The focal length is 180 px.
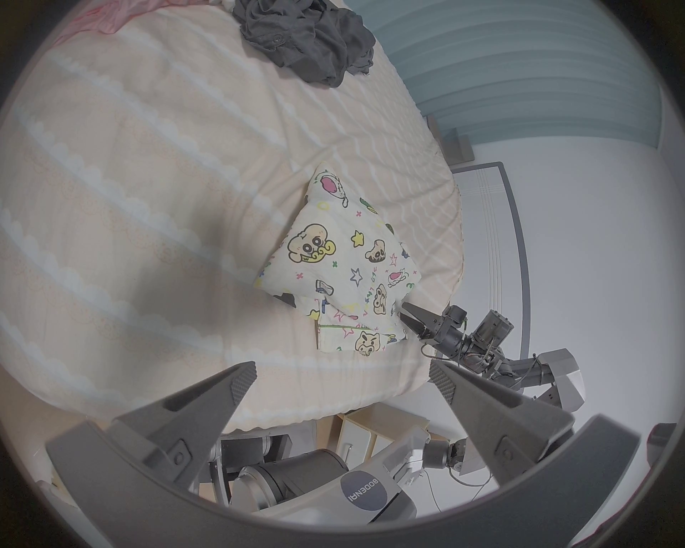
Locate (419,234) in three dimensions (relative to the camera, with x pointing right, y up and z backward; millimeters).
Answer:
(248, 126, -560)

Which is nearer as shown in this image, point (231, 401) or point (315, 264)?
point (231, 401)

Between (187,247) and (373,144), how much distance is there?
42.5 cm

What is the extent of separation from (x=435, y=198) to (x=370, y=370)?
679 mm

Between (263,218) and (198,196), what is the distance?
0.070 metres

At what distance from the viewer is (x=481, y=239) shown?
91.4 centimetres

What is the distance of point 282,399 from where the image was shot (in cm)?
20.1

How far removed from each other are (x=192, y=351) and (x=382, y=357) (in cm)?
36.5

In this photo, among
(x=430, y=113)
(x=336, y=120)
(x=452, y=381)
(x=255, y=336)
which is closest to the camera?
(x=452, y=381)

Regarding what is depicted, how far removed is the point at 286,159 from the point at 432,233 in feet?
1.953

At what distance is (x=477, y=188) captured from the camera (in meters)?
1.017

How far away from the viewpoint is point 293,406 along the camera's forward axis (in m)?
0.214

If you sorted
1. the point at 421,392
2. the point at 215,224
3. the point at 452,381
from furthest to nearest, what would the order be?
the point at 421,392
the point at 215,224
the point at 452,381

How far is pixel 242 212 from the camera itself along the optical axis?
17.0 cm

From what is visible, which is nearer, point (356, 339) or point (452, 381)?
point (452, 381)

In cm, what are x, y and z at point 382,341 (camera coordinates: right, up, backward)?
(7.4, -12.1, -31.6)

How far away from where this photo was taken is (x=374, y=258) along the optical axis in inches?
10.24

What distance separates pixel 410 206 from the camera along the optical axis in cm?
51.9

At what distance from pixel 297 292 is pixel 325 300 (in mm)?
55

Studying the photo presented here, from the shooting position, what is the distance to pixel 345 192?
223mm

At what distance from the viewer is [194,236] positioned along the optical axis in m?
0.136

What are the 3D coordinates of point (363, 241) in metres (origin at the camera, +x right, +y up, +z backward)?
(0.027, 0.041, -0.230)
